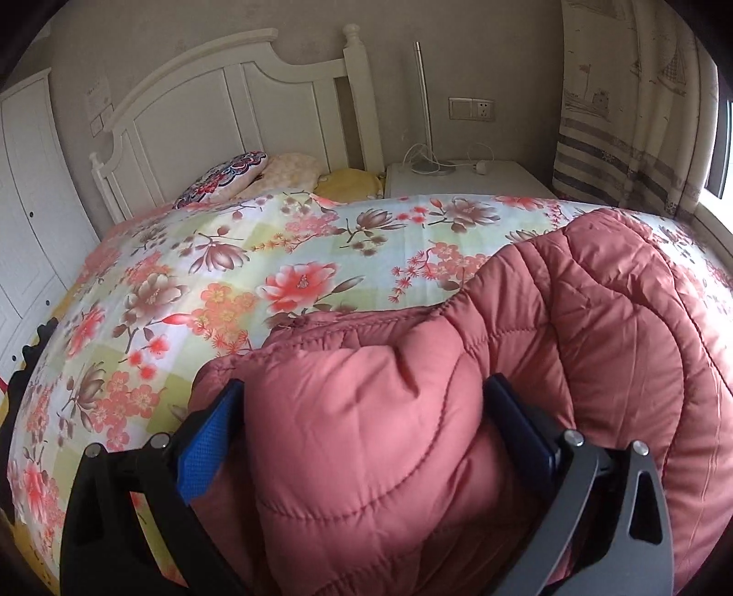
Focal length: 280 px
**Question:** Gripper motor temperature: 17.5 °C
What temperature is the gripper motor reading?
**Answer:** The gripper motor is reading 17.5 °C.

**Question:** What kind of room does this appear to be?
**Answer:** A bedroom

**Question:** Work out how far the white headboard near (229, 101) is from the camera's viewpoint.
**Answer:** 30.2 inches

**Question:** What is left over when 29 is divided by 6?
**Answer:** A remainder of 5

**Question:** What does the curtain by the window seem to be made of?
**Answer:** Fabric

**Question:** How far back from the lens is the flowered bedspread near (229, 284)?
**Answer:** 10.5 inches

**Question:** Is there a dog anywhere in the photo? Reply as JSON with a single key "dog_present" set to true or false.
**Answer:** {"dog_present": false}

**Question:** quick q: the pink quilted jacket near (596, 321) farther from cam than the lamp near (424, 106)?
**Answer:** no

